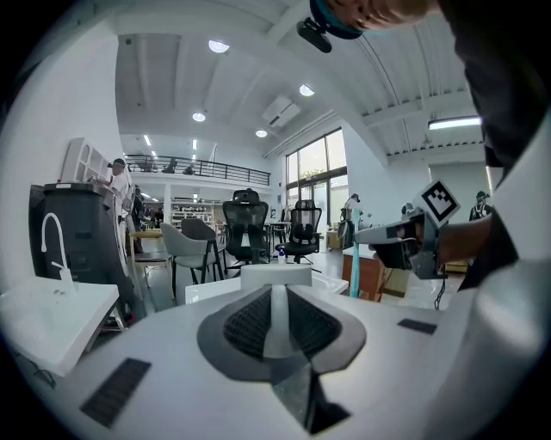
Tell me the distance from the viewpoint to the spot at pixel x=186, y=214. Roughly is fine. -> 510 centimetres
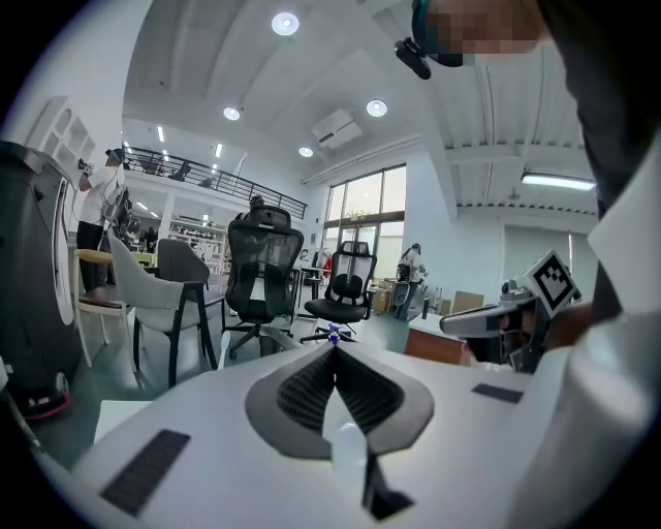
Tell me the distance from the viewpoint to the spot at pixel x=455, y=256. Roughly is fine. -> 289 centimetres
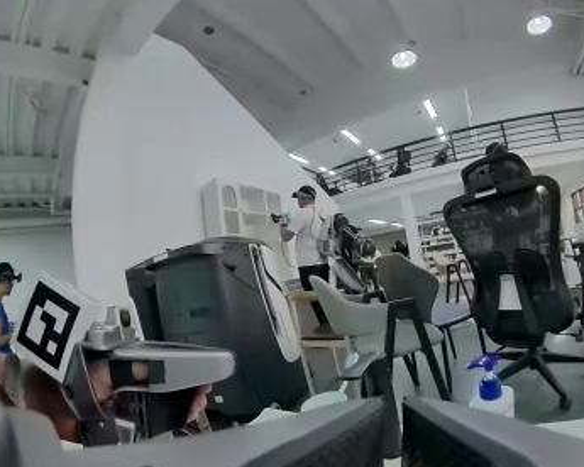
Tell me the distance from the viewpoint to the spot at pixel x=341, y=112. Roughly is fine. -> 651 centimetres
